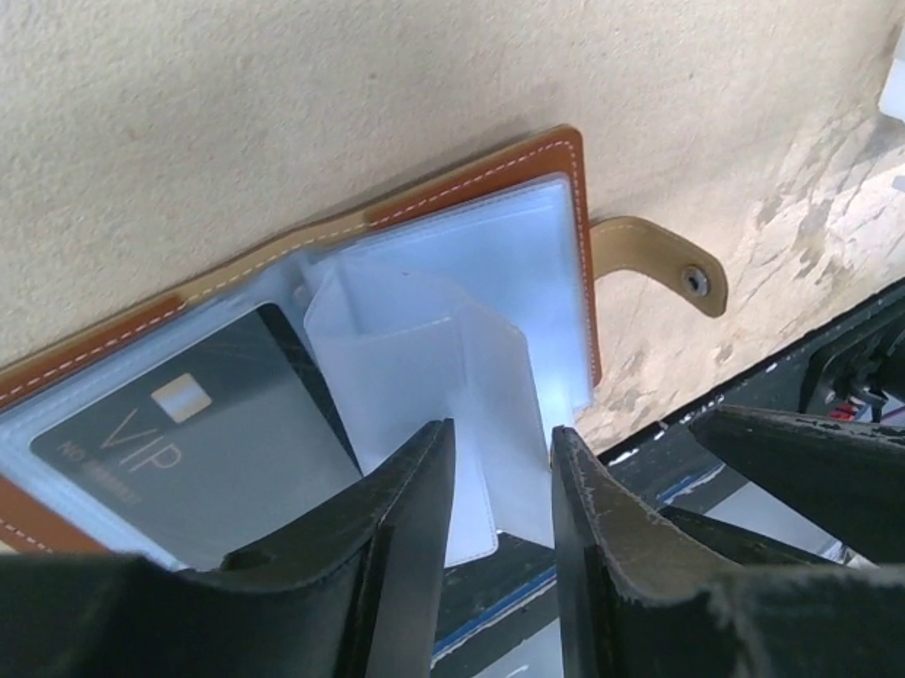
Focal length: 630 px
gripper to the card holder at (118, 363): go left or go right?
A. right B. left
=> B
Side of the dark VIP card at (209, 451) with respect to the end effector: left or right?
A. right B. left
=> B
